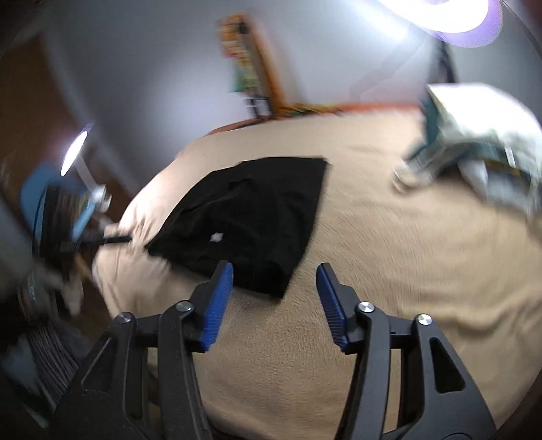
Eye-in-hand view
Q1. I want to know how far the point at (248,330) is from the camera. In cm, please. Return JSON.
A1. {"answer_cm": 15.4}

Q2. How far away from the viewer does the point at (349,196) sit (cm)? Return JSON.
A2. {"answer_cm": 22.1}

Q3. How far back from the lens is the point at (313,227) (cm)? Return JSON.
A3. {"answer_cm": 20.8}

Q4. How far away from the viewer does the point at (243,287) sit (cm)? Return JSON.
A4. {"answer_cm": 18.6}

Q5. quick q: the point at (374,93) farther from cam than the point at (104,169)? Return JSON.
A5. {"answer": false}

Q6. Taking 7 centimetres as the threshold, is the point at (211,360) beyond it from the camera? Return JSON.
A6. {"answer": true}

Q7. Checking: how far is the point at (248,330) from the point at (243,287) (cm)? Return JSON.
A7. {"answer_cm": 4.3}

